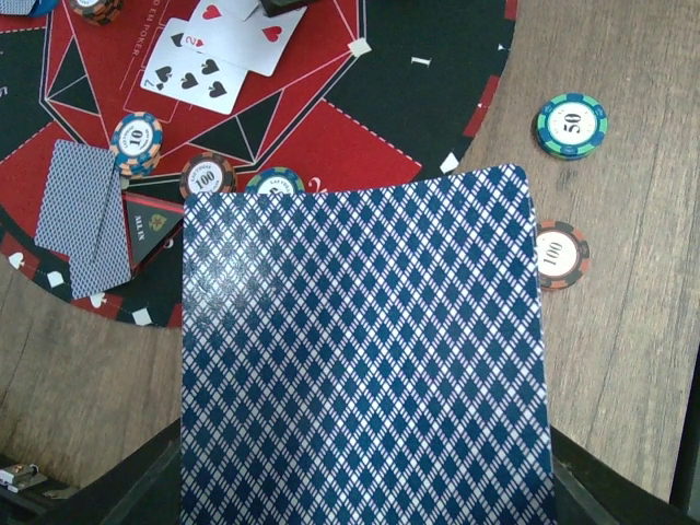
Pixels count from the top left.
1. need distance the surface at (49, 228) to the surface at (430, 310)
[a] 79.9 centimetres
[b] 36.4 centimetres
[b]
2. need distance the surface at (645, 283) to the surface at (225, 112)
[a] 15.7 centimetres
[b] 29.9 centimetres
[b]
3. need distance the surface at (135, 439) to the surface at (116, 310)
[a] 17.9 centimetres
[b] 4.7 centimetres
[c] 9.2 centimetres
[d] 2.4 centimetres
[c]
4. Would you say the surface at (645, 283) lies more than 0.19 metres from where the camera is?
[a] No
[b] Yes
[b]
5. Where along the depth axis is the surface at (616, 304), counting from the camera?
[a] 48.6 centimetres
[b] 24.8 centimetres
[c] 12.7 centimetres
[b]
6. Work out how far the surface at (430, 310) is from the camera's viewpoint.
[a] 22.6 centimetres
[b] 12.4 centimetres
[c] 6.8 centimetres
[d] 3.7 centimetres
[c]
